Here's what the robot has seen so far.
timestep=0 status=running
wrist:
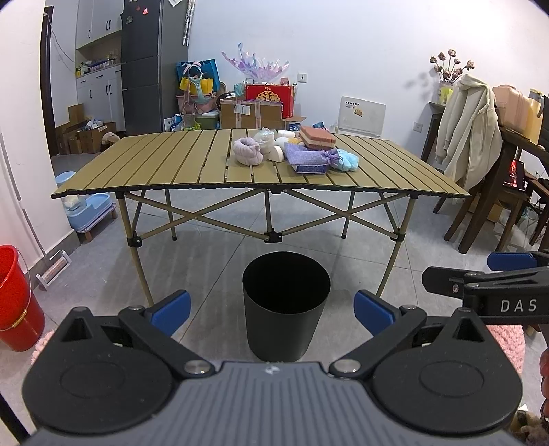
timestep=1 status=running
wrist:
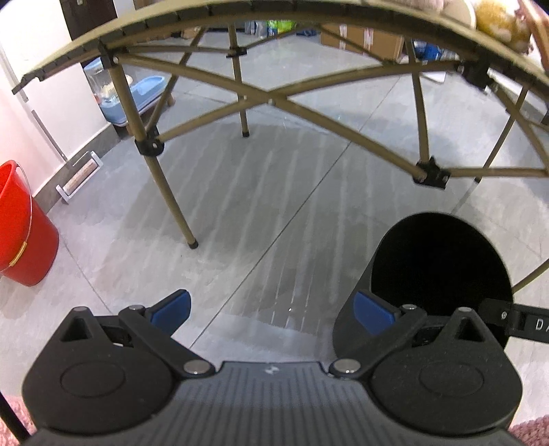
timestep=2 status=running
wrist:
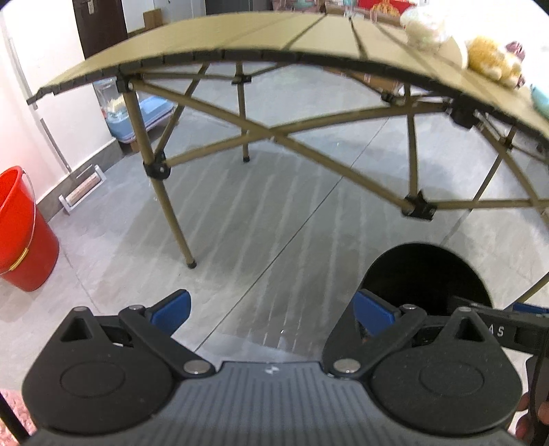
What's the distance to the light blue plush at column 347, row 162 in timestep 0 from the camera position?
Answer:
Approx. 62.0 centimeters
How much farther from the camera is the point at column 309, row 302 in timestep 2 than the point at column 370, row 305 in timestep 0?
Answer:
43.3 centimeters
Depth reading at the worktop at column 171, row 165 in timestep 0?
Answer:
Approx. 61.0 centimeters
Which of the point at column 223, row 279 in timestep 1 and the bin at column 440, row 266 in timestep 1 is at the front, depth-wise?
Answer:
The bin at column 440, row 266 in timestep 1
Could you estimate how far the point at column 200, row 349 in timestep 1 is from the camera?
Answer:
Approx. 46.3 centimeters
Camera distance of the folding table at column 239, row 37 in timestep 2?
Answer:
Approx. 19.4 centimeters
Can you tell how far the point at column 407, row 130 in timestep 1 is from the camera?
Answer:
Approx. 81.4 centimeters
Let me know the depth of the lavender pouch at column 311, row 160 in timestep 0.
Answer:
Approx. 56.4 centimeters
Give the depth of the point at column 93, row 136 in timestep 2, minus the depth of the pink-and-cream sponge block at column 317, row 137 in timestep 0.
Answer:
15.5 centimeters
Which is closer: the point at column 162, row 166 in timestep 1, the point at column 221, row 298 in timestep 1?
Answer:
The point at column 221, row 298 in timestep 1
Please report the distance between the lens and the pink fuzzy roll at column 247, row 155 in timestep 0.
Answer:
Approx. 59.3 centimeters
